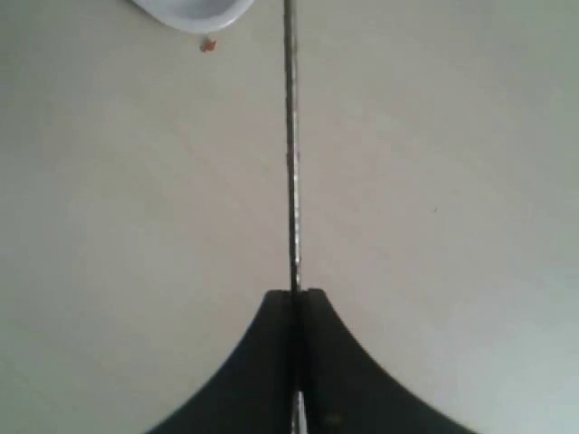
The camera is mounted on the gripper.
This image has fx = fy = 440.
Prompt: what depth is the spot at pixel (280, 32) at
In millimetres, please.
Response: Approximately 237 millimetres.

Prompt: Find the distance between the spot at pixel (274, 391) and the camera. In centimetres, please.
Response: Approximately 7.2 centimetres.

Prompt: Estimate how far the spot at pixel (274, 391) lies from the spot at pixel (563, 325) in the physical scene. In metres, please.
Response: Approximately 0.260 metres.

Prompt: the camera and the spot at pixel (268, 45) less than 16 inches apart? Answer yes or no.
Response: Yes.

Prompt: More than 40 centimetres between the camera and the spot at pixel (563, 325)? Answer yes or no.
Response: No.

